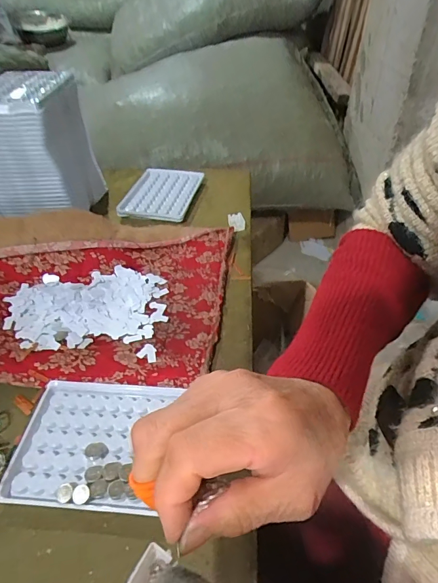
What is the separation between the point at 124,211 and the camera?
1.630ft

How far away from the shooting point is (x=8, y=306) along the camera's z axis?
370 millimetres

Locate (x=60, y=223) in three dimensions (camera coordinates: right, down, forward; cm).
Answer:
(-16.3, -7.0, 39.2)

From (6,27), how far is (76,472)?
119.7 centimetres

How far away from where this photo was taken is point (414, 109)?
43.30 inches

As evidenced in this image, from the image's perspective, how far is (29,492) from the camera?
0.839 feet

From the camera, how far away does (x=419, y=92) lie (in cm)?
107.0

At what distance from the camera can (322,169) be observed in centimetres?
146.1

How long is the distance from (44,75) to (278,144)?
1084 mm

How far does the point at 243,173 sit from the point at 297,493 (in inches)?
20.39

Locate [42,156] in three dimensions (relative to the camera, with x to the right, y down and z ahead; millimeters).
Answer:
(-178, -137, 386)

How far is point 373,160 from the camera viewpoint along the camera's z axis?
1.29 m

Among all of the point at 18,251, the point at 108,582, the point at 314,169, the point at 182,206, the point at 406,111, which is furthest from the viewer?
the point at 314,169

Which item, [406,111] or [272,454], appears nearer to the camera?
[272,454]

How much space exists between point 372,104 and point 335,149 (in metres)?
0.23

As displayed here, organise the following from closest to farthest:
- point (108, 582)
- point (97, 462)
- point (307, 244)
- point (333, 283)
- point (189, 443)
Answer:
point (189, 443)
point (108, 582)
point (97, 462)
point (333, 283)
point (307, 244)

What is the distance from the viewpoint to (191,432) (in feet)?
0.52

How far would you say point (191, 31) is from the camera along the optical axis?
198.8cm

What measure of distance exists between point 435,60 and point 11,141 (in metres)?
1.11

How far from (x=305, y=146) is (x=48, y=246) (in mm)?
1249

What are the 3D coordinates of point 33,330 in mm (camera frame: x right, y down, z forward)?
(-169, 36, 349)

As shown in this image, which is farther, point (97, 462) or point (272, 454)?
point (97, 462)
